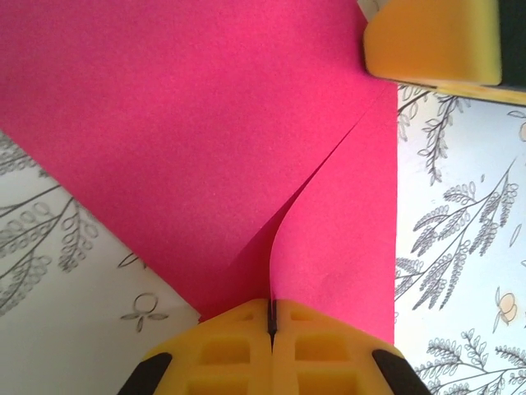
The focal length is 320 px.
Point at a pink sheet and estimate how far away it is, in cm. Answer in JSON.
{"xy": [205, 124], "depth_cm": 8.5}
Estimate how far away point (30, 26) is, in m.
0.069
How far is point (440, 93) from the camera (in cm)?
11.3
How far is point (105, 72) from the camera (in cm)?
7.5
